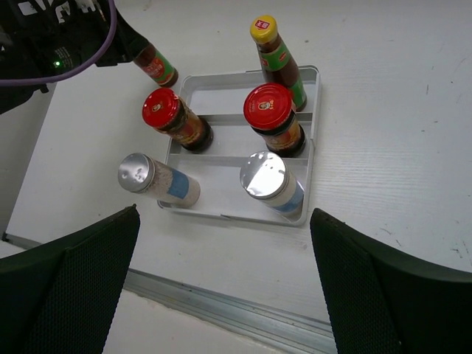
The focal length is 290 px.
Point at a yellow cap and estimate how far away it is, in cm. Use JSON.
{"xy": [264, 32], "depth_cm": 34.3}
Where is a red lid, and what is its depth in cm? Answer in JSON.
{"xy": [268, 105], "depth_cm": 37.8}
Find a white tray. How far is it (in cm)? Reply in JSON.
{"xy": [215, 97], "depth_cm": 58.1}
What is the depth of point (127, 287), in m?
0.559
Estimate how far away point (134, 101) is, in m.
0.679
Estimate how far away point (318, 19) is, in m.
0.547
